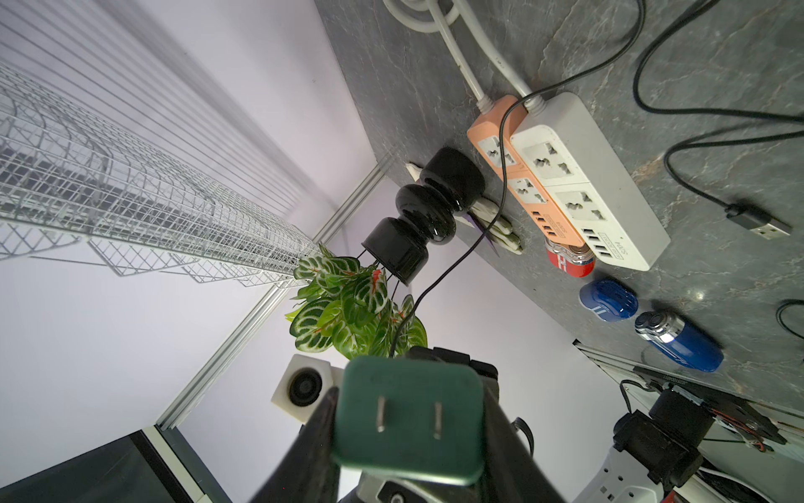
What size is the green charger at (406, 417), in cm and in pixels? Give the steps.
Real span ≈ 3.9 cm
Endpoints: (336, 409), (483, 427)
Span in pixels = √((483 − 336)² + (427 − 409)²) = 148 px
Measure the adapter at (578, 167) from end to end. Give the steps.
Real span ≈ 15.3 cm
Endpoints: (539, 113), (650, 266)
Span in pixels = √((650 − 539)² + (266 − 113)²) = 189 px
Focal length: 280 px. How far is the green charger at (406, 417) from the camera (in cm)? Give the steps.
Distance from the camera = focal length × real span / span in pixels = 280 × 3.9 / 148 = 7.4 cm
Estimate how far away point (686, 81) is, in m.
0.150
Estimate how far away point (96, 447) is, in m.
0.653
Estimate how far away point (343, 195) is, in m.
0.833
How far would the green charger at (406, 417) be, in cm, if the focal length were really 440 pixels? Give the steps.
Distance from the camera = focal length × real span / span in pixels = 440 × 3.9 / 148 = 11.6 cm
